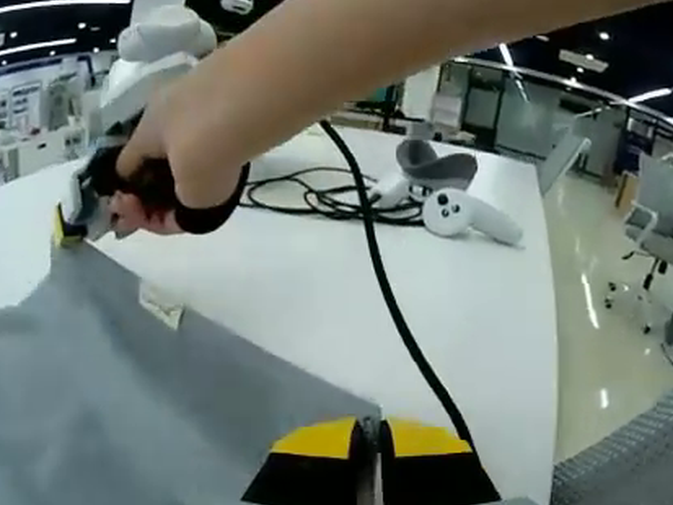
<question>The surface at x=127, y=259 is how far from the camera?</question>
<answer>around 0.324 meters</answer>
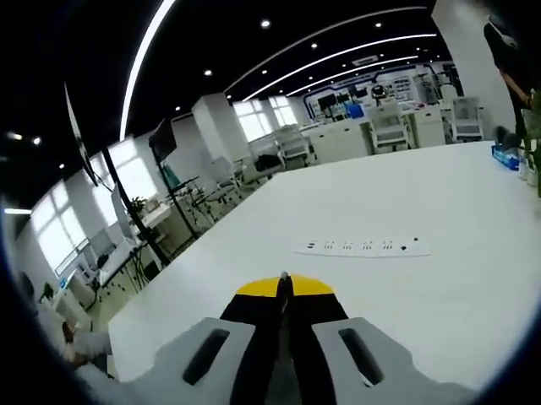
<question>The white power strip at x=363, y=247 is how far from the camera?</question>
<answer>around 0.318 meters</answer>
